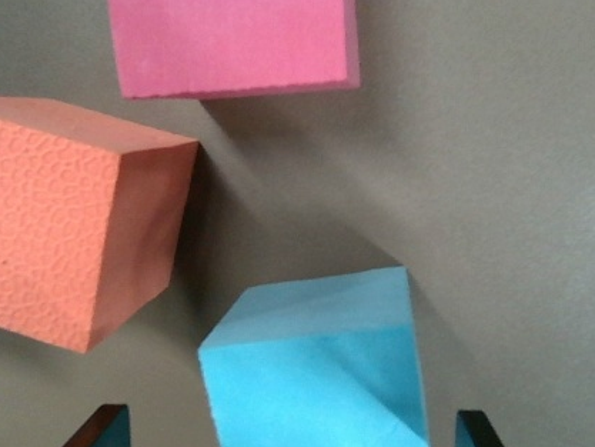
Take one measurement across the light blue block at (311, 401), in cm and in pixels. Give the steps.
Actual span ≈ 6.0 cm
Endpoints: (213, 414), (421, 387)
Span in pixels = √((421 - 213)² + (414 - 387)²) = 210 px
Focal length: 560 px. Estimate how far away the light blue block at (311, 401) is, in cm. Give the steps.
Distance = focal length · actual span / span in pixels = 560 · 6.0 / 210 = 16.0 cm
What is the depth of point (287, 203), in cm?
20.6
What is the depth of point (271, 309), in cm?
18.1
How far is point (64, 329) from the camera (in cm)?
15.6
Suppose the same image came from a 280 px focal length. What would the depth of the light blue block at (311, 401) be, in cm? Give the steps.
Distance = focal length · actual span / span in pixels = 280 · 6.0 / 210 = 8.0 cm
